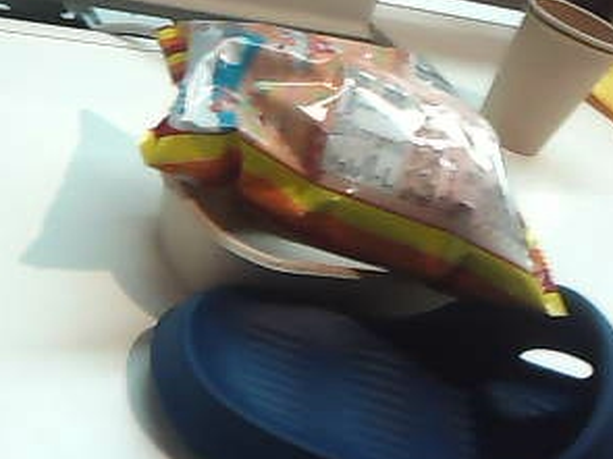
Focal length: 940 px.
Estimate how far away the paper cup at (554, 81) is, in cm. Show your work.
Actual size ≈ 6.5 cm
Endpoints: (511, 43), (579, 104)
Apparent size = √((579 − 511)² + (104 − 43)²) = 91 px
Depth = focal length × actual size / apparent size = 940 × 6.5 / 91 = 67.1 cm
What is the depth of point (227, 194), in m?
0.383
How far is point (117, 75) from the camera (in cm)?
56.7
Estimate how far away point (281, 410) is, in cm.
33.6
